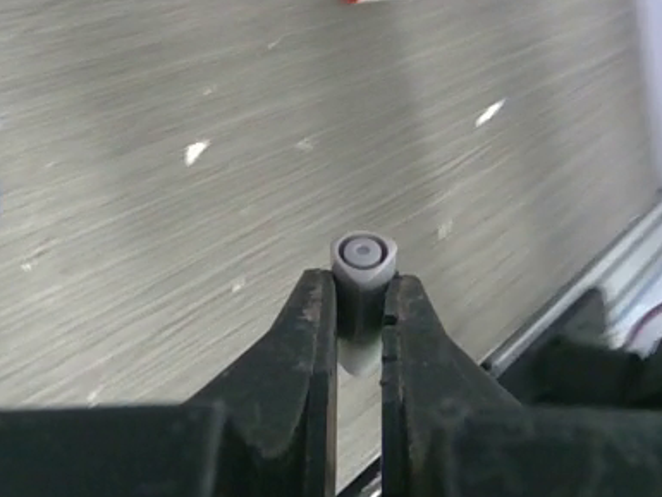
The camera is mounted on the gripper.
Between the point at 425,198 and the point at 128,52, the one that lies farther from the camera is the point at 425,198.
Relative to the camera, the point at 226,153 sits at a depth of 32.7 cm.
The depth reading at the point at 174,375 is 31.4 cm.
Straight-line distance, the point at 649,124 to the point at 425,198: 36.4 cm.
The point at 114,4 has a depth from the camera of 28.4 cm.
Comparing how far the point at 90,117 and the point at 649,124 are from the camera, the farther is the point at 649,124.
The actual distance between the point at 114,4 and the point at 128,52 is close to 1.9 cm.
